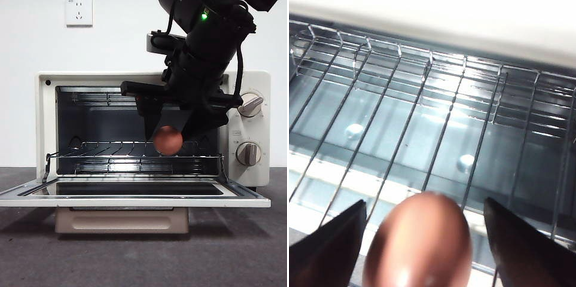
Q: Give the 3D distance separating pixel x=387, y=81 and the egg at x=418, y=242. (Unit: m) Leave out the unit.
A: 0.183
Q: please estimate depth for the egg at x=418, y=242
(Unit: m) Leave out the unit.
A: 0.097
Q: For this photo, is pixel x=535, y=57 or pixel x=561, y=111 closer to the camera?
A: pixel x=535, y=57
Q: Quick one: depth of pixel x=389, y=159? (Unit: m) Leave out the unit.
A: 0.219
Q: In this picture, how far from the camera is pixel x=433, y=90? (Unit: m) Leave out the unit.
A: 0.244
